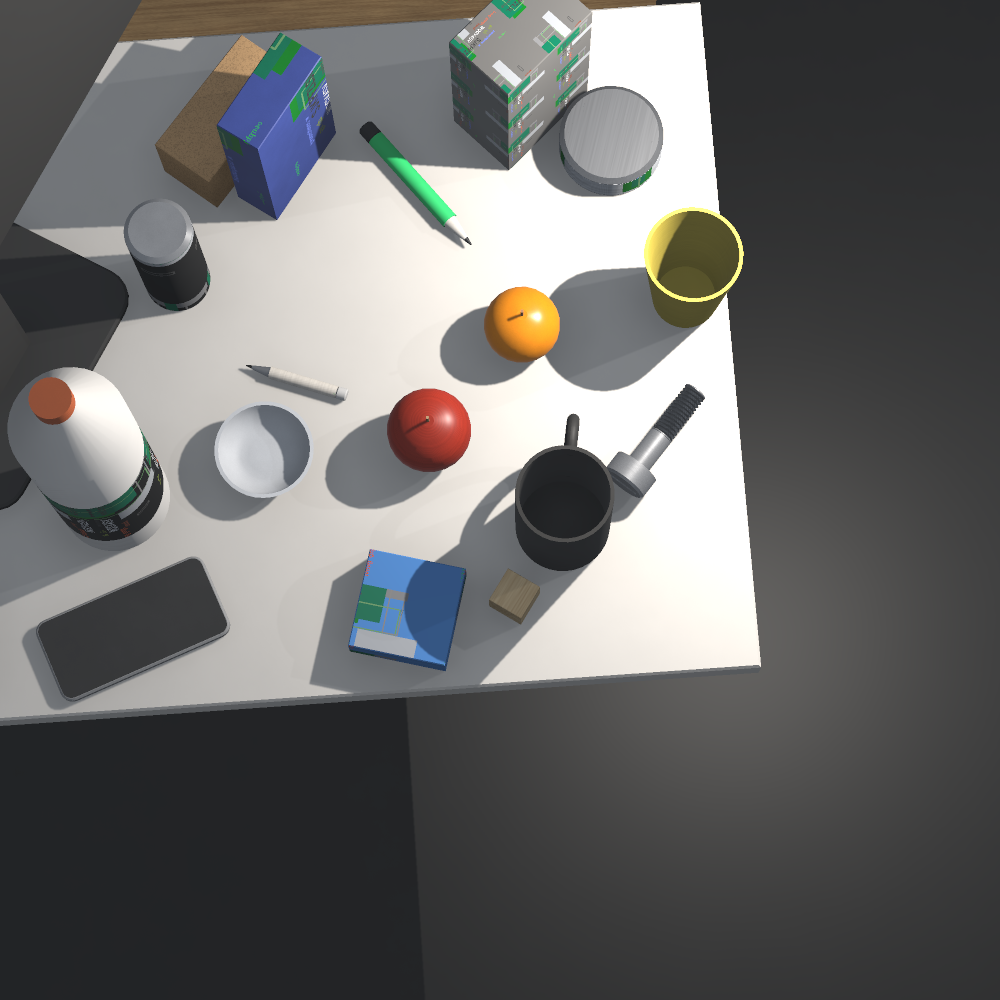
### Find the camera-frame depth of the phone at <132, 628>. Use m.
~2.15 meters

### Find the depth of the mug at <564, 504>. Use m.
~2.17 meters

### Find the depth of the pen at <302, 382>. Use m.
~2.19 meters

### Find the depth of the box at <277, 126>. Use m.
~2.08 meters

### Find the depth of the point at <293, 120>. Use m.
~2.11 meters

